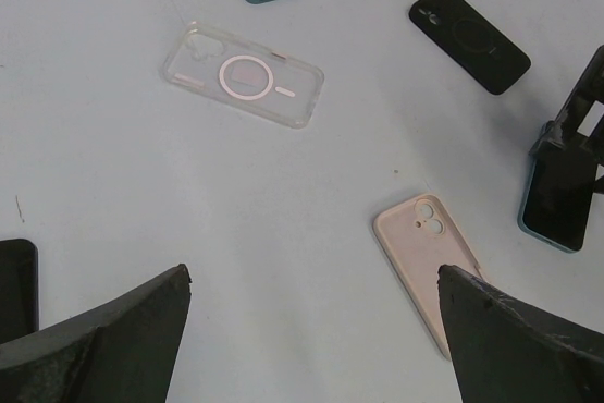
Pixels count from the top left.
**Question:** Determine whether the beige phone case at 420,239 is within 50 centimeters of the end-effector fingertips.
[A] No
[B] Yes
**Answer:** [B] Yes

